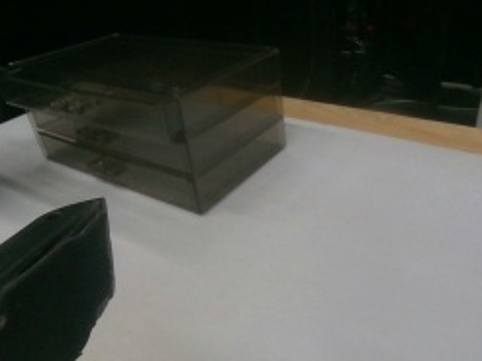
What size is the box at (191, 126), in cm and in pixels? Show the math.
Physical size ≈ 25.1 cm
Edge pixels: (30, 112), (282, 134)
Apparent size = √((282 - 30)² + (134 - 112)²) = 253 px
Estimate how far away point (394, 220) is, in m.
0.326
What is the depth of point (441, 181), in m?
0.363
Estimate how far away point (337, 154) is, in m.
0.420
